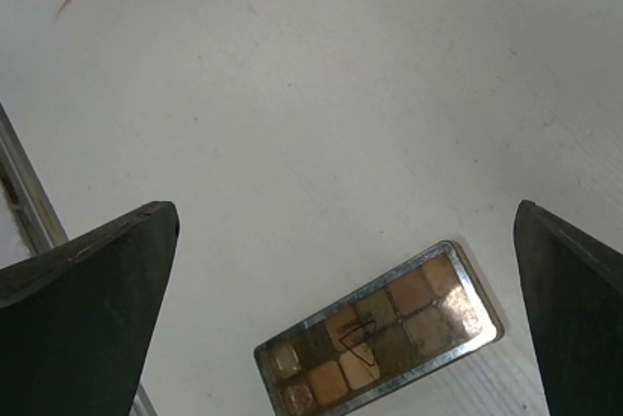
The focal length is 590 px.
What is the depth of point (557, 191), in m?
0.28
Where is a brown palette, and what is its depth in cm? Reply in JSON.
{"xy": [377, 341], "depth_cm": 30.0}
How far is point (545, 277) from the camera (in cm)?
12.7
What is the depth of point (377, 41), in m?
0.33
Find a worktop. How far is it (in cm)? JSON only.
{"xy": [339, 8], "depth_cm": 34.6}
